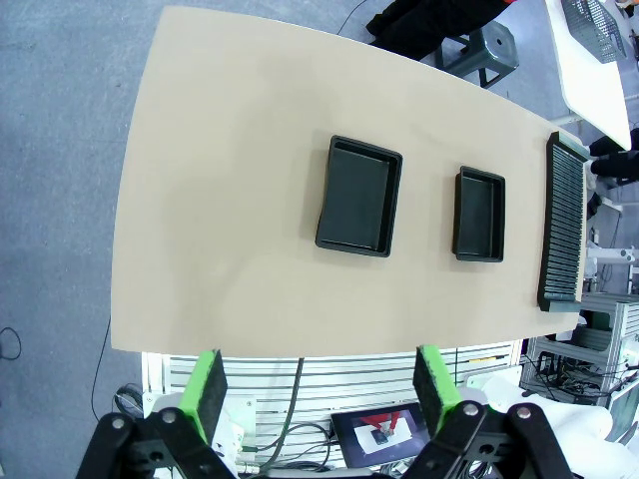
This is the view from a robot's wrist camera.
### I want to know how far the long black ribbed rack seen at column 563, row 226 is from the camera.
Roughly 32.1 in.

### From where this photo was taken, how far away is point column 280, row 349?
23.1 in.

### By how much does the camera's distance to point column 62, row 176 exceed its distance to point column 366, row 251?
Roughly 22.0 in.

